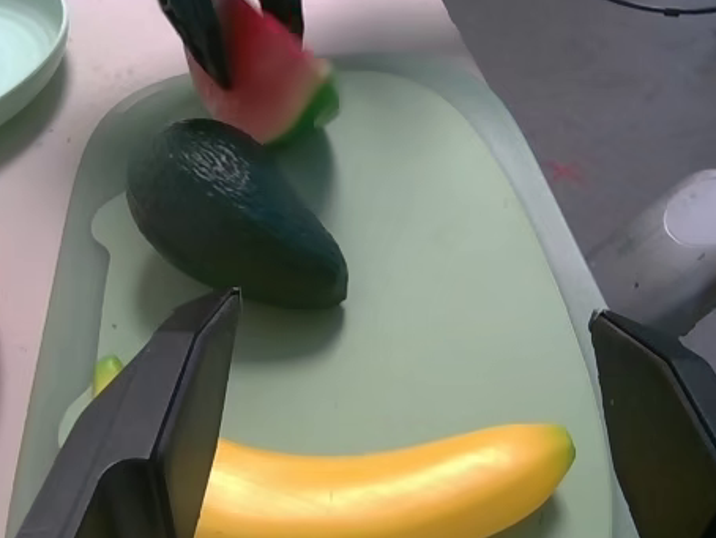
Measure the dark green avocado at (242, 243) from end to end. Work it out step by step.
Actual size: about 8.1 cm
Edges: (159, 133), (290, 306)
Apparent size = sqrt((290 - 159)^2 + (306 - 133)^2) = 217 px
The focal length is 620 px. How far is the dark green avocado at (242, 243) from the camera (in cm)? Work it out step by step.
Depth = focal length * actual size / apparent size = 620 * 8.1 / 217 = 23.1 cm
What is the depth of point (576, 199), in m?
1.411
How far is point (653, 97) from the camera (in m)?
1.618
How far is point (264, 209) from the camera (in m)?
0.222
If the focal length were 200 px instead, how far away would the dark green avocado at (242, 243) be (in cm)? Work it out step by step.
Depth = focal length * actual size / apparent size = 200 * 8.1 / 217 = 7.5 cm
